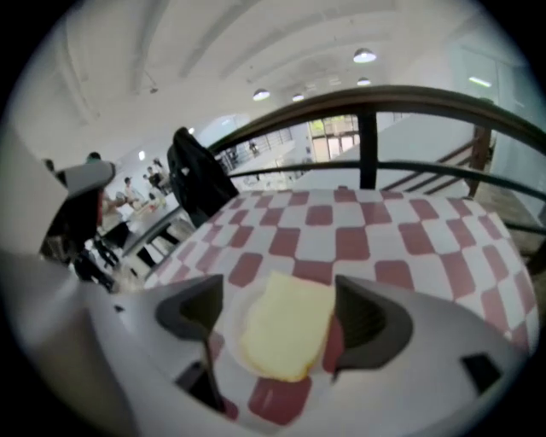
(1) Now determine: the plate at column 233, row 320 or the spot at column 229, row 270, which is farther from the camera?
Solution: Looks like the spot at column 229, row 270.
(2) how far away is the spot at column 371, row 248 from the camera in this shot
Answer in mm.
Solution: About 199 mm.
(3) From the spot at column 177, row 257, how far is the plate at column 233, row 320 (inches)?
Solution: Best guess: 12.7 in.
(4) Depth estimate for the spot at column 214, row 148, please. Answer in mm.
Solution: Looks like 655 mm.
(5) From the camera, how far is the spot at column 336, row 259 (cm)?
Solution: I'd say 21.1 cm.
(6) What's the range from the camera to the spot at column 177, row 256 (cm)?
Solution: 37.0 cm.
